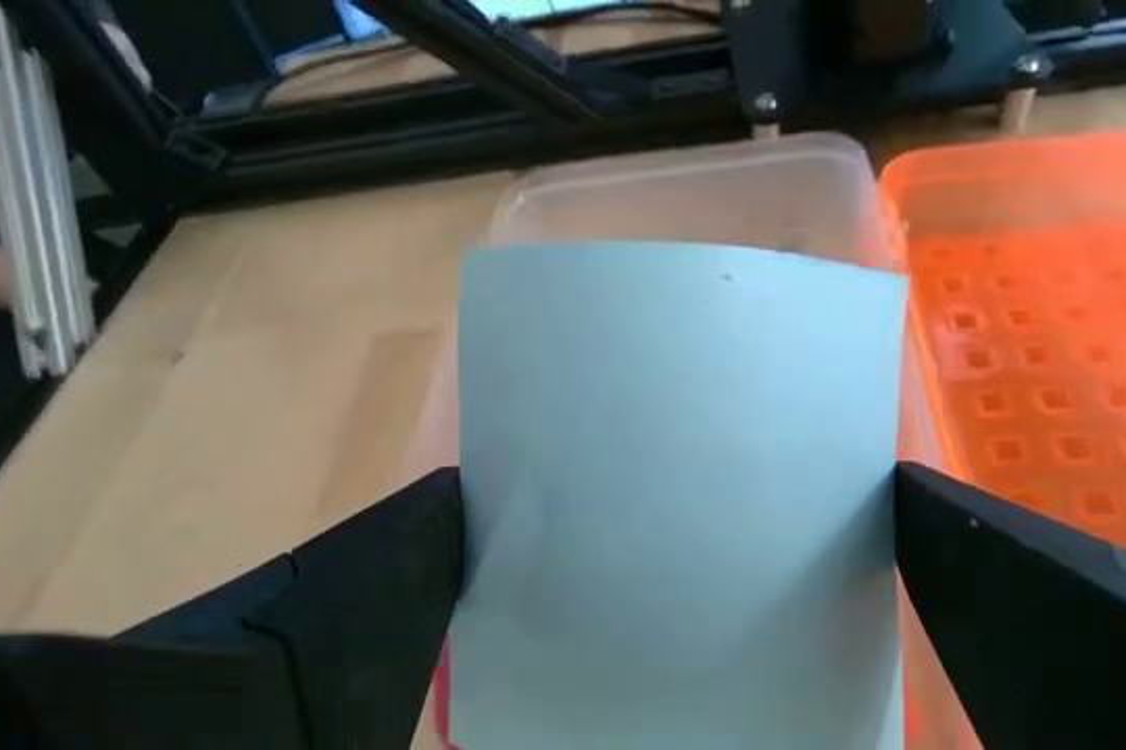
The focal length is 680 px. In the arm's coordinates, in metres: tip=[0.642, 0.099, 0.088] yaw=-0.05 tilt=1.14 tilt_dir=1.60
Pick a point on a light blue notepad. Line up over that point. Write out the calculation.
Light blue notepad: at (676, 490)
Spot straight below the gripper: (685, 491)
Error right in the image ≈ 0.001 m
Error up in the image ≈ -0.013 m
Image right, in the arm's axes = (cos(yaw), sin(yaw)) = (cos(-0.05), sin(-0.05)) = (0.999, -0.050)
Image up, in the arm's axes = (-sin(yaw), cos(yaw)) = (0.050, 0.999)
Move = error right × image right + error up × image up = 0.001 × (0.999, -0.050) + (-0.013) × (0.050, 0.999) = (0.000, -0.013) m
Goal = tip + move = (0.642, 0.099) + (0.000, -0.013) = (0.642, 0.086) m
Length of the move = √(0.000² + (-0.013)²) = 0.013 m
Lined up before the move (within 0.02 m)? 0.013 < 0.02, so yes
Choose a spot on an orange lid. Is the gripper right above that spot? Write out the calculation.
Orange lid: at (1110, 355)
Spot straight below the gripper: (685, 491)
Error right in the image ≈ 0.125 m
Error up in the image ≈ 0.080 m
Image right, in the arm's axes = (cos(yaw), sin(yaw)) = (cos(-0.05), sin(-0.05)) = (0.999, -0.050)
Image up, in the arm's axes = (-sin(yaw), cos(yaw)) = (0.050, 0.999)
Move = error right × image right + error up × image up = 0.125 × (0.999, -0.050) + 0.080 × (0.050, 0.999) = (0.129, 0.074) m
Goal = tip + move = (0.642, 0.099) + (0.129, 0.074) = (0.771, 0.173) m
Length of the move = √(0.129² + 0.074²) = 0.149 m
Lined up (within 0.02 m)? 0.149 ≥ 0.02, so no
